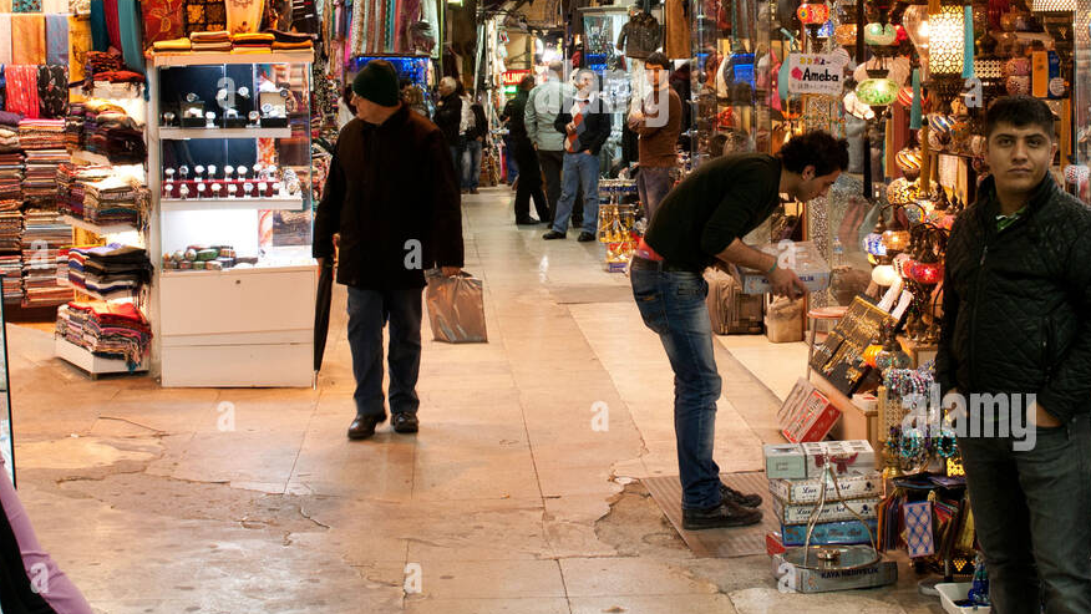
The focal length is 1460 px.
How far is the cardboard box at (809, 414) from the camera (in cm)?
543.0
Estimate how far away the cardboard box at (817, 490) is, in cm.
455.1
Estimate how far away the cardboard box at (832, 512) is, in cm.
453.5
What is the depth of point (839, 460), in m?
4.63
